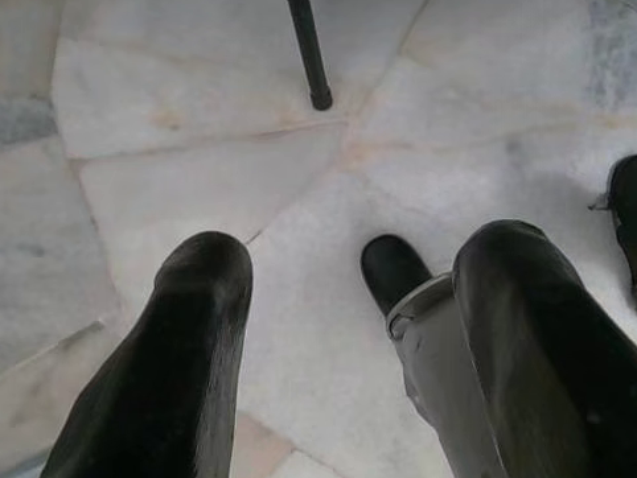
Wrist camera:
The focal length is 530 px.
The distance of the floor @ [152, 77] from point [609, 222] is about 558 mm.
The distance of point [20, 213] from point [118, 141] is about 154 mm.
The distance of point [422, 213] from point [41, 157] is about 467 mm.
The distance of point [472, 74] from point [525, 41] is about 70 mm.
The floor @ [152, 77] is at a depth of 618 mm.
